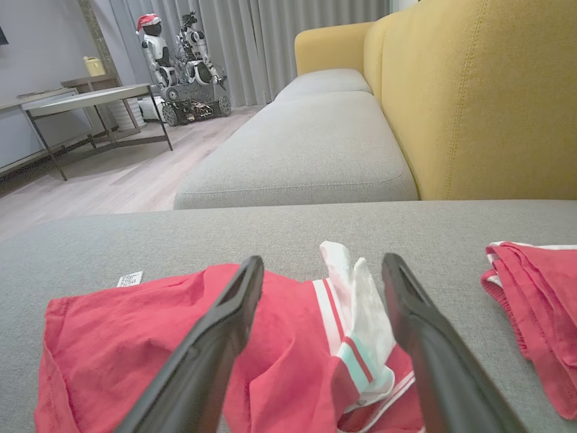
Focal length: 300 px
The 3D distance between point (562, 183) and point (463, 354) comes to 61.3 cm.
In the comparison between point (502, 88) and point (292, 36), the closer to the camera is point (502, 88).
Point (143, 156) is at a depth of 235.0 cm.
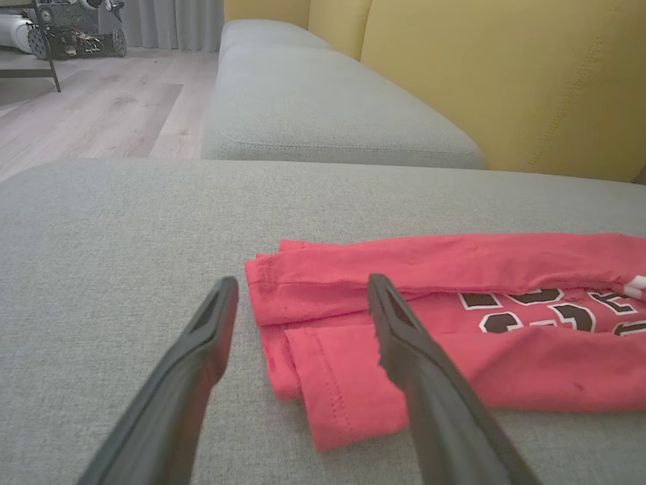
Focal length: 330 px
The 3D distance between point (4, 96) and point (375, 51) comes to 185.7 cm.
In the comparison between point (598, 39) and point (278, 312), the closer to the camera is point (278, 312).
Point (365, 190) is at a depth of 36.6 cm.
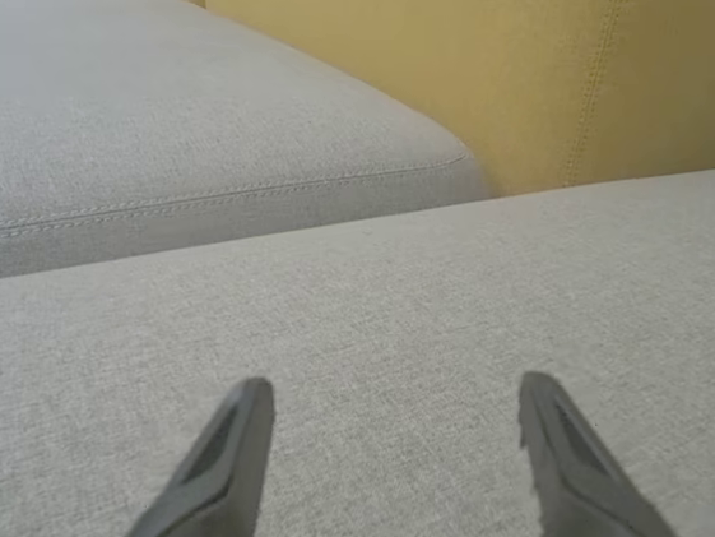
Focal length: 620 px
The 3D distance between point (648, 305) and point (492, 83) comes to 44.3 cm.
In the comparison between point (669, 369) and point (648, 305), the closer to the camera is point (669, 369).
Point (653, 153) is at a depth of 62.2 cm.
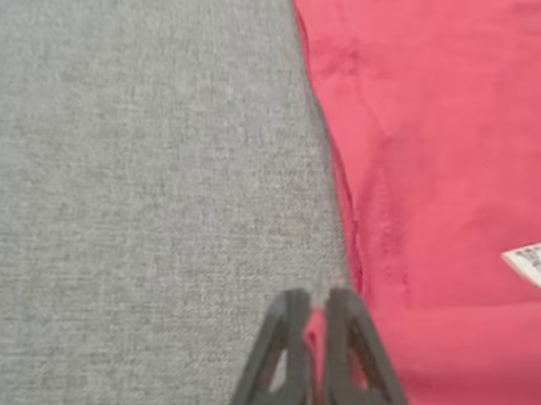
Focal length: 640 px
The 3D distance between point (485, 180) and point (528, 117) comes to 4.0 cm.
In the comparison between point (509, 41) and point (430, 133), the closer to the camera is point (430, 133).
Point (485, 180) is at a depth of 19.0 cm.
